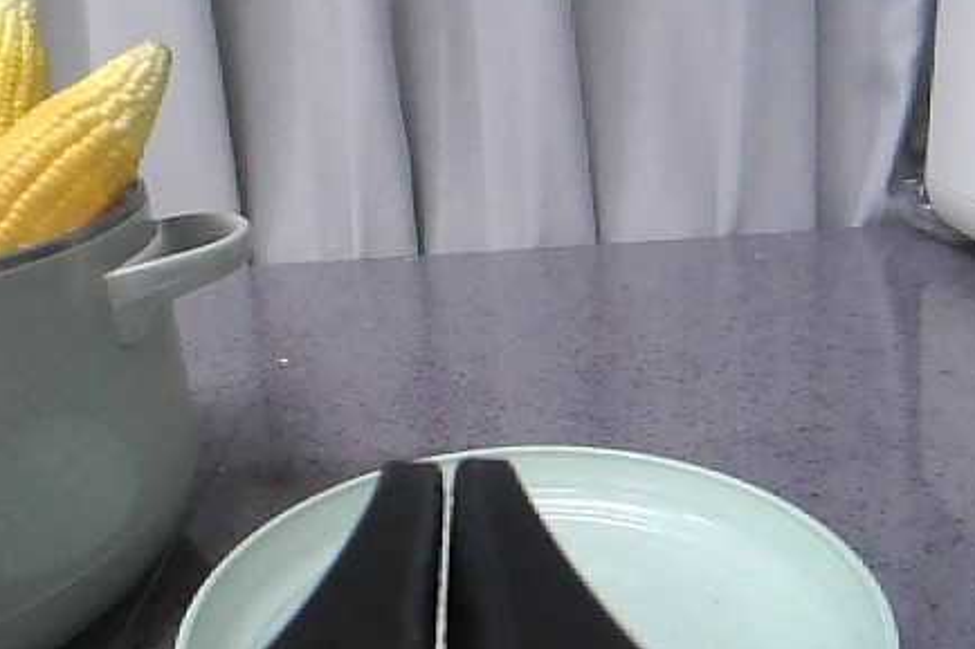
To line up with the green plate at (x=720, y=600), the gripper should sidestep right.
The vertical direction in the image that takes the gripper away from the green plate at (x=720, y=600) is up.
